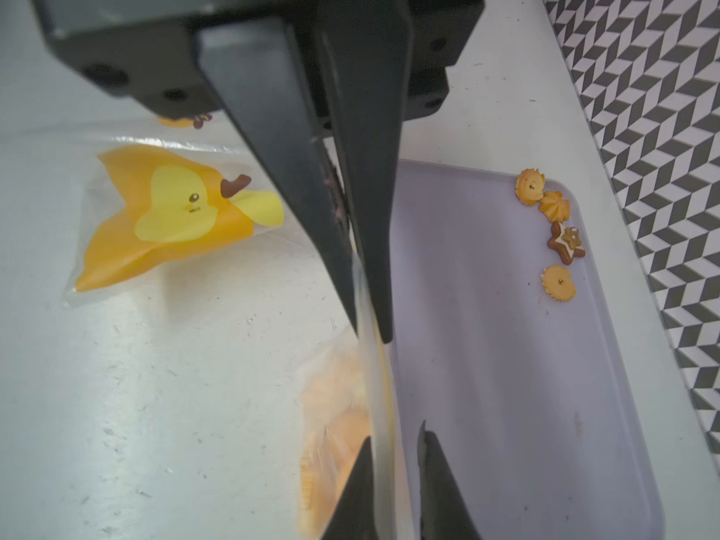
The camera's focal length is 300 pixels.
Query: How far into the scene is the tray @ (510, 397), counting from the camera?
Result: It's roughly 30 centimeters from the lens.
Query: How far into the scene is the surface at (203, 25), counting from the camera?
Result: It's roughly 7 centimeters from the lens.
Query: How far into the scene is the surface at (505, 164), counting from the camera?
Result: It's roughly 42 centimeters from the lens.
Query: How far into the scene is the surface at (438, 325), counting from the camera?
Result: It's roughly 30 centimeters from the lens.
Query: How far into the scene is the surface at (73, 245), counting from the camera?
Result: It's roughly 24 centimeters from the lens.
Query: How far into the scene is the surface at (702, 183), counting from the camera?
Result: It's roughly 36 centimeters from the lens.
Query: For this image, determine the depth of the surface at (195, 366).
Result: Maybe 23 centimeters.
